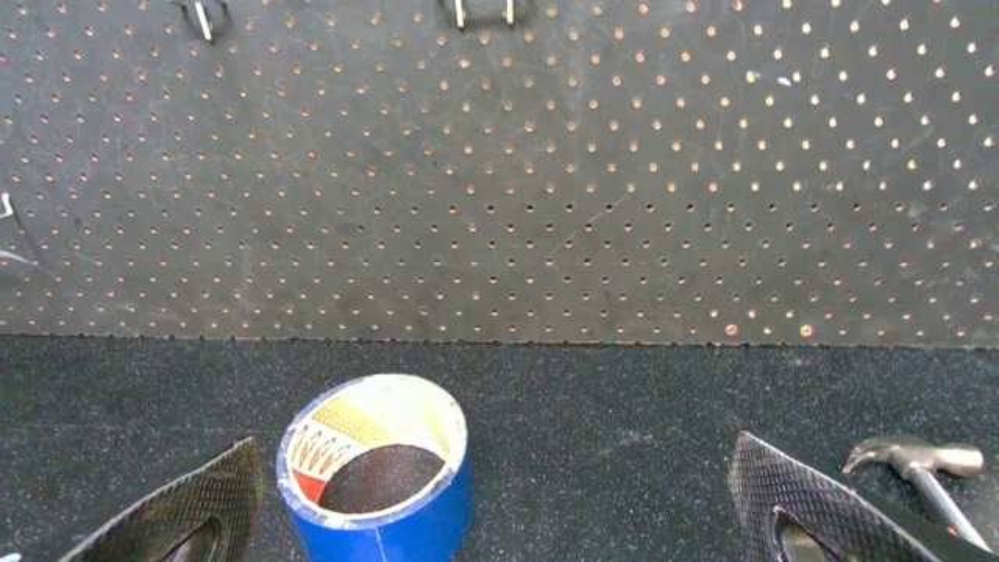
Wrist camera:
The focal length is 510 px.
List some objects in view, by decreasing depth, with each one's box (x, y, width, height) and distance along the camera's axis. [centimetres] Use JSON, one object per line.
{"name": "black pegboard", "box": [0, 0, 999, 347], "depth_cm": 31.2}
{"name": "claw hammer", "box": [843, 436, 148, 115], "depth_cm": 26.4}
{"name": "blue tape roll", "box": [276, 375, 197, 187], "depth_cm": 21.9}

